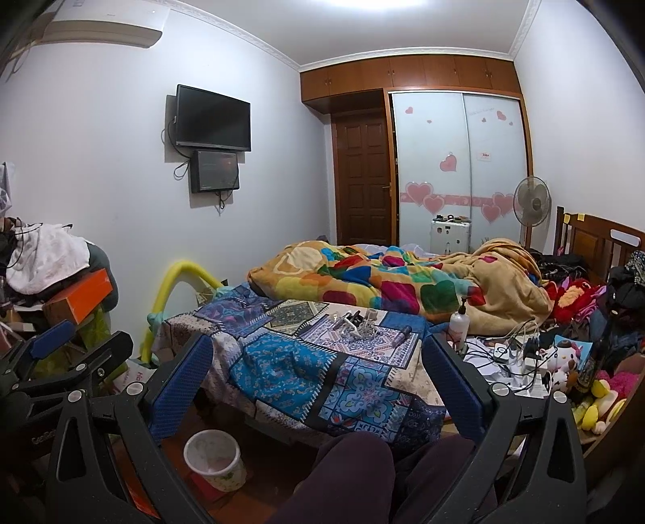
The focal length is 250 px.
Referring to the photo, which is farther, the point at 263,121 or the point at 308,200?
the point at 308,200

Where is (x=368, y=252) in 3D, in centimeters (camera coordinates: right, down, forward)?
(34.9, -9.6, 158.3)

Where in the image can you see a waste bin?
[214, 458]

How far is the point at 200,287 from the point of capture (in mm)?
1574

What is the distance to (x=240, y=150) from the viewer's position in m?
1.680

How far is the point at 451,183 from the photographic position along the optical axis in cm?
209.7

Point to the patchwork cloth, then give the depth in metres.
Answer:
(323,363), 0.594 metres

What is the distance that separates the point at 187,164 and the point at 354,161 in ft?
7.438

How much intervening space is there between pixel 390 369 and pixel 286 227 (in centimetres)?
213.4

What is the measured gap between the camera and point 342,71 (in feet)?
7.098

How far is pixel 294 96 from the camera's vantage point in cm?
233.8

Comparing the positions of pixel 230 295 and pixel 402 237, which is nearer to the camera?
pixel 230 295

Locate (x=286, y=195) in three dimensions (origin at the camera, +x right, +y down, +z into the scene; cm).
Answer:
(-28.4, -72.9, 245.0)

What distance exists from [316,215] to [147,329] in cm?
237.3

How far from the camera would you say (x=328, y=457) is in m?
0.322

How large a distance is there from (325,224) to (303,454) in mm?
2929

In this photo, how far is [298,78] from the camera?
236.0cm

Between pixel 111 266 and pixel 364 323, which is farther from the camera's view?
pixel 111 266

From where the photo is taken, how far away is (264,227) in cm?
218.8
